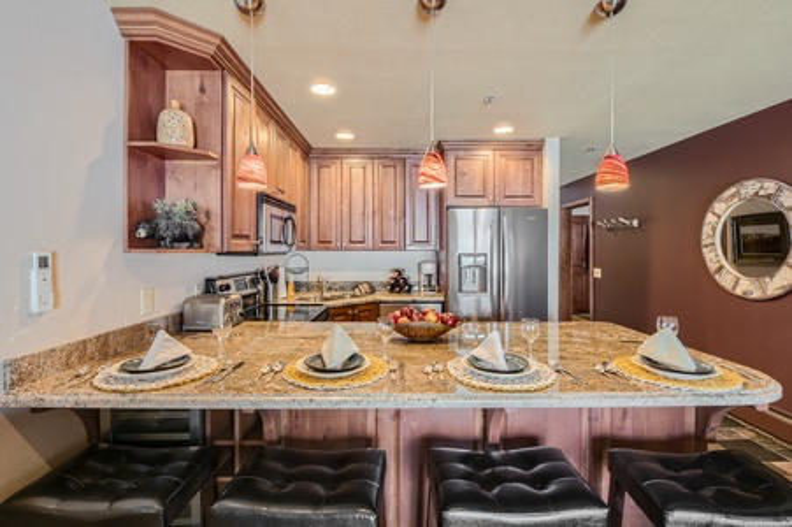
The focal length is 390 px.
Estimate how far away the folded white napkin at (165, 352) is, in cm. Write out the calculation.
Endpoints: (163, 329), (141, 370)
Real size ≈ 17.0 cm
Size in pixels = √((163 − 141)² + (370 − 329)²) = 47 px
Depth = focal length × real size ÷ size in pixels = 390 × 17.0 ÷ 47 = 141.1 cm
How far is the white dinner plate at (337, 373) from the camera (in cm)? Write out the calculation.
Endpoints: (295, 365), (368, 365)
Real size ≈ 25.6 cm
Size in pixels = 368 − 295 = 73 px
Depth = focal length × real size ÷ size in pixels = 390 × 25.6 ÷ 73 = 136.8 cm
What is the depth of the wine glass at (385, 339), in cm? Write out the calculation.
Endpoints: (380, 317), (388, 360)
Real size ≈ 18.2 cm
Size in pixels = √((388 − 380)² + (360 − 317)²) = 44 px
Depth = focal length × real size ÷ size in pixels = 390 × 18.2 ÷ 44 = 161.3 cm
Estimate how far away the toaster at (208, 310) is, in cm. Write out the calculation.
Endpoints: (181, 312), (242, 312)
Real size ≈ 33.7 cm
Size in pixels = 242 − 181 = 61 px
Depth = focal length × real size ÷ size in pixels = 390 × 33.7 ÷ 61 = 215.5 cm
